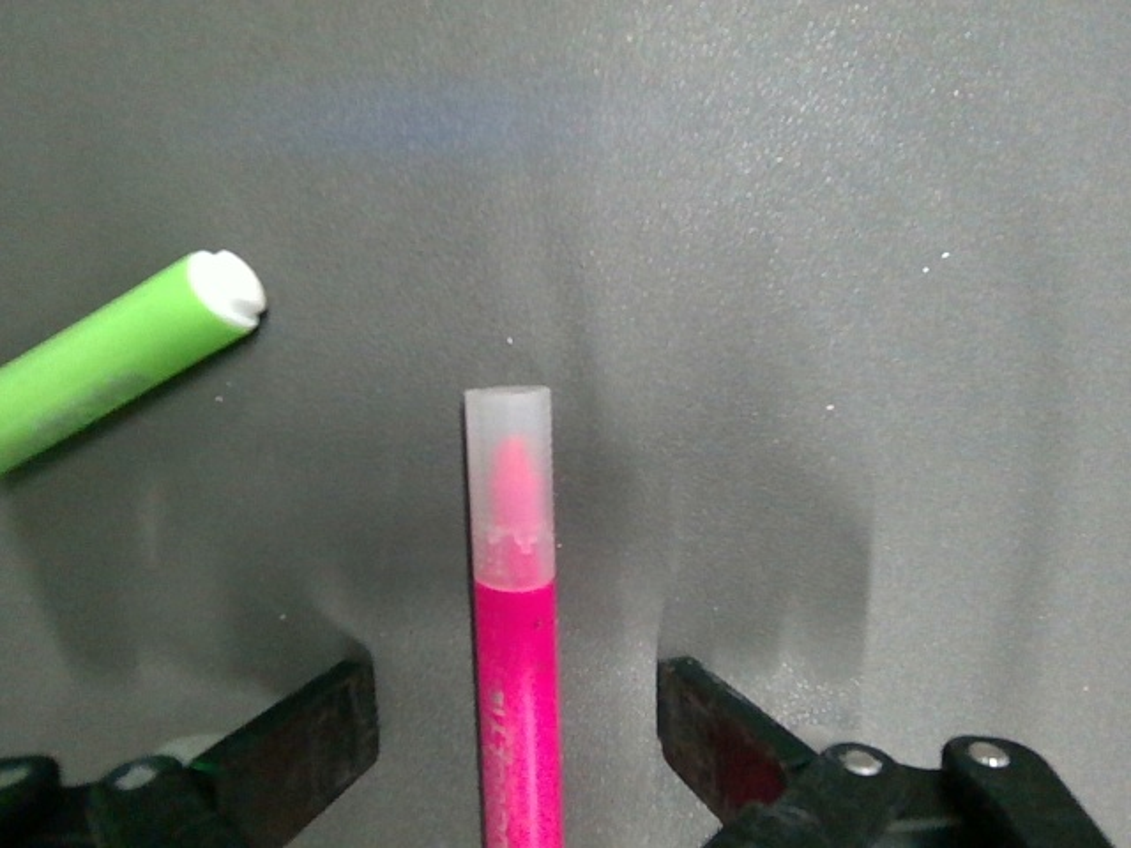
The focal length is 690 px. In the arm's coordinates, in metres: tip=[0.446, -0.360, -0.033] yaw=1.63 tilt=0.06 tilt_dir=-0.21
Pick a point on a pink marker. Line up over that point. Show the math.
Pink marker: pixel (515, 638)
Spot straight below the gripper: (528, 690)
Error right in the image ≈ 0.001 m
Error up in the image ≈ 0.030 m
Image right, in the arm's axes = (cos(yaw), sin(yaw)) = (cos(1.63), sin(1.63)) = (-0.059, 0.998)
Image up, in the arm's axes = (-sin(yaw), cos(yaw)) = (-0.998, -0.059)
Move = error right × image right + error up × image up = 0.001 × (-0.059, 0.998) + 0.030 × (-0.998, -0.059) = (-0.030, -0.001) m
Target = tip + move = (0.446, -0.360) + (-0.030, -0.001) = (0.416, -0.361) m
Distance to move = √((-0.030)² + (-0.001)²) = 0.030 m
Lined up before the move (within 0.02 m)? 0.030 ≥ 0.02, so no
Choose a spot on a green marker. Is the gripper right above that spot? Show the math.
Green marker: pixel (105, 364)
Spot straight below the gripper: (528, 690)
Error right in the image ≈ -0.067 m
Error up in the image ≈ 0.081 m
Image right, in the arm's axes = (cos(yaw), sin(yaw)) = (cos(1.63), sin(1.63)) = (-0.059, 0.998)
Image up, in the arm's axes = (-sin(yaw), cos(yaw)) = (-0.998, -0.059)
Move = error right × image right + error up × image up = -0.067 × (-0.059, 0.998) + 0.081 × (-0.998, -0.059) = (-0.077, -0.072) m
Target = tip + move = (0.446, -0.360) + (-0.077, -0.072) = (0.369, -0.432) m
Distance to move = √((-0.077)² + (-0.072)²) = 0.105 m
Lined up (within 0.02 m)? 0.105 ≥ 0.02, so no
